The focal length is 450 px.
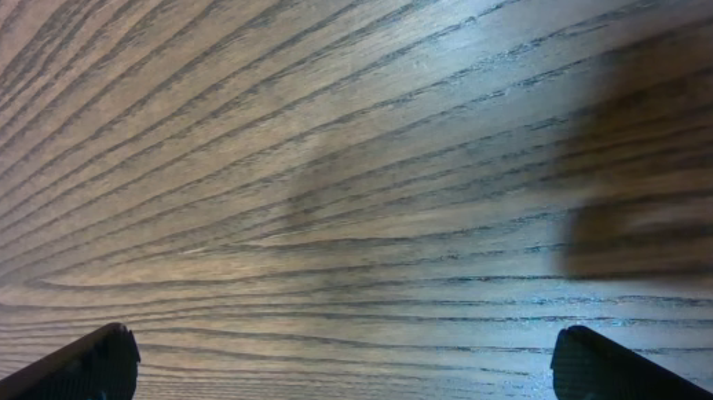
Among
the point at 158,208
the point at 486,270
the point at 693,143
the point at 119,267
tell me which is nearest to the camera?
the point at 693,143

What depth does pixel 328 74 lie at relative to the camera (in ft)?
0.390

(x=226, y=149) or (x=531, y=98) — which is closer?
(x=531, y=98)

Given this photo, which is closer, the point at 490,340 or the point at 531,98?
the point at 531,98

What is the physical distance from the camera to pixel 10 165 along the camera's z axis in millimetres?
195

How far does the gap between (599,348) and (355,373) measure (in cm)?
8.9

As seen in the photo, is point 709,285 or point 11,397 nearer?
point 11,397

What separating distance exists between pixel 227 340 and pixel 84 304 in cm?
8.6

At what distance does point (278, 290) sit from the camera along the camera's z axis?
15.3 centimetres

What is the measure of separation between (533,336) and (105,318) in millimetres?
185

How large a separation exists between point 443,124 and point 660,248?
5.6cm

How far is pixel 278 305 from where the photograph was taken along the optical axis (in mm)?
156

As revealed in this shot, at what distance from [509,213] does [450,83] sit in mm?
36

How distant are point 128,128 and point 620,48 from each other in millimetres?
151

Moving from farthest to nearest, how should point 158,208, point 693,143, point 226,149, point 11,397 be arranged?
point 158,208 > point 226,149 > point 693,143 > point 11,397

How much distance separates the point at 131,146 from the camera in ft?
0.521

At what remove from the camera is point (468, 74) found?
10.5cm

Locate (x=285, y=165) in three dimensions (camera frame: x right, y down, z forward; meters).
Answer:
(-0.022, -0.010, 0.135)

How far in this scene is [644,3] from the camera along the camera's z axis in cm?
8.7

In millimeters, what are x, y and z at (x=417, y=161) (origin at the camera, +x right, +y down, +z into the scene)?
(16, -10, 118)

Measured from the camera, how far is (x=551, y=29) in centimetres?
9.5

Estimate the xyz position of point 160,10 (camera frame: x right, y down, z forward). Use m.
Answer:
(-0.061, -0.059, 0.134)

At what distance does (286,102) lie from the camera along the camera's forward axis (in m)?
0.127
